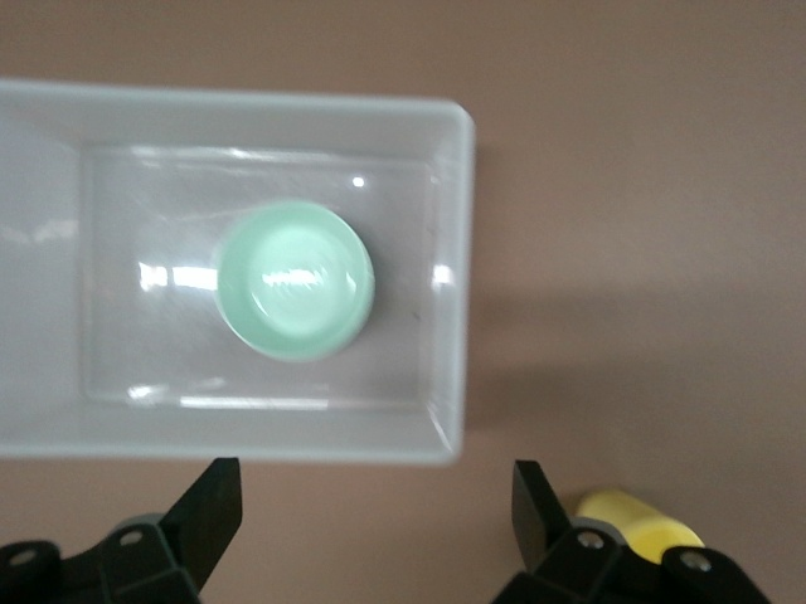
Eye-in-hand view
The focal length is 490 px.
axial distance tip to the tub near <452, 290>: 185 millimetres
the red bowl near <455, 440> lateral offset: red bowl not found
